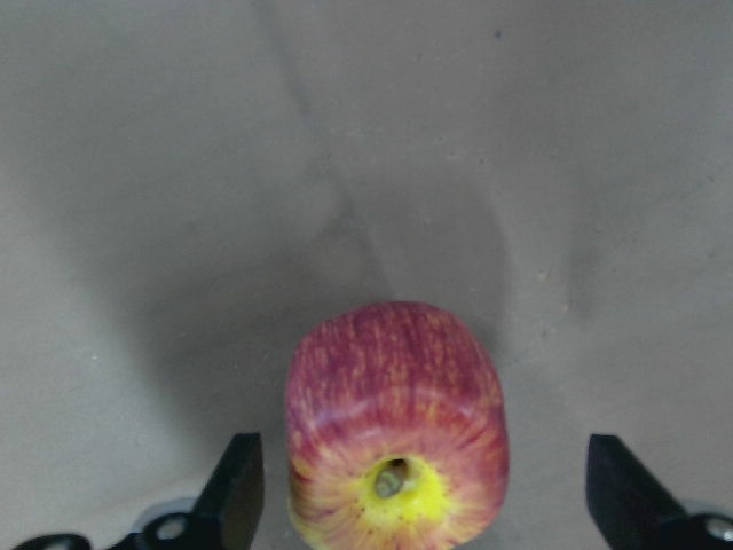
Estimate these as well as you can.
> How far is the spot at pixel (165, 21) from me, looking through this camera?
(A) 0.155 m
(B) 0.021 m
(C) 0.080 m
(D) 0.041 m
A
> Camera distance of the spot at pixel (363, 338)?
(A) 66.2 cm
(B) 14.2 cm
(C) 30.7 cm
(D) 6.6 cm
B
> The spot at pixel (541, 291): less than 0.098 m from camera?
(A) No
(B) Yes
A
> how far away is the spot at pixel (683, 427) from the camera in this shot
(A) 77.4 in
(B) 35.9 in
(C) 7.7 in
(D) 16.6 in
C
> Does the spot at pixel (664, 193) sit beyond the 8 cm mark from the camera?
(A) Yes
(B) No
A
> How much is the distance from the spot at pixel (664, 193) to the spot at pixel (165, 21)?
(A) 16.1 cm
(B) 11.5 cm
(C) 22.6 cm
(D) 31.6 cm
A
